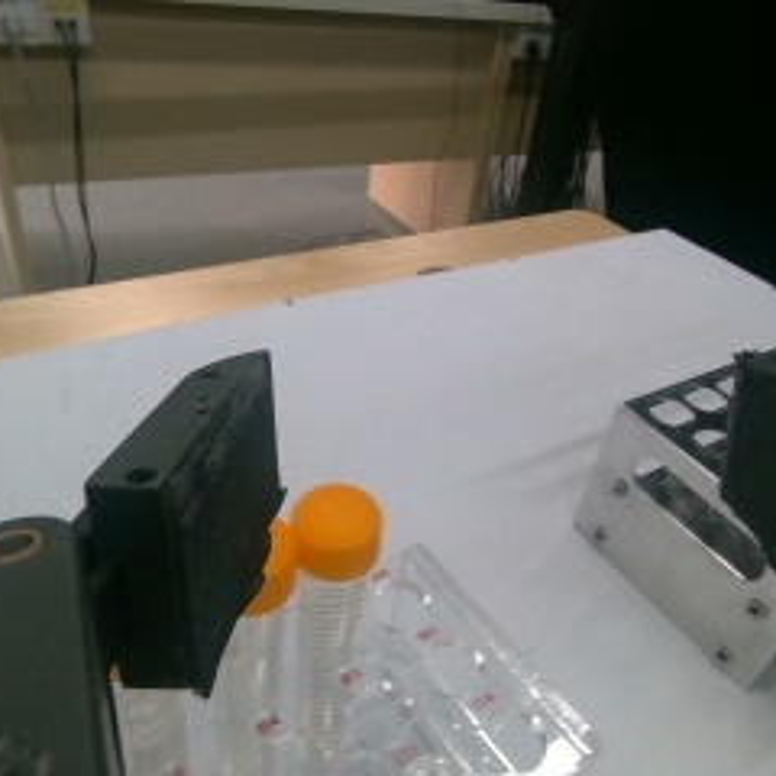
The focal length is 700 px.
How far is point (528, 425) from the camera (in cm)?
39.5
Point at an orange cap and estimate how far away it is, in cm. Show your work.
Pixel: (337, 515)
Edge pixels: (336, 486), (336, 580)
Size in pixels = 580 - 486 = 94 px
Actual size ≈ 2.1 cm
Distance from the camera = focal length × actual size / size in pixels = 700 × 2.1 / 94 = 15.6 cm
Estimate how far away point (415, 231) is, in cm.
225.1
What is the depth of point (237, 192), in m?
2.314
